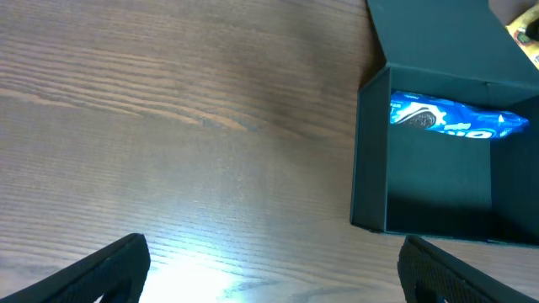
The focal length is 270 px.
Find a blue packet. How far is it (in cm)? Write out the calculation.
Location: (424, 112)
Edges: (455, 134), (461, 104)
Size in pixels = √((461 - 455)² + (134 - 104)²) = 31 px
Actual size ≈ 4.0 cm
Distance from the camera = focal length · actual size / size in pixels = 270 · 4.0 / 31 = 34.8 cm
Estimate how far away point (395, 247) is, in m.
0.353
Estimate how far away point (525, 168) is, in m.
0.324
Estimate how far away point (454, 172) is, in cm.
37.0
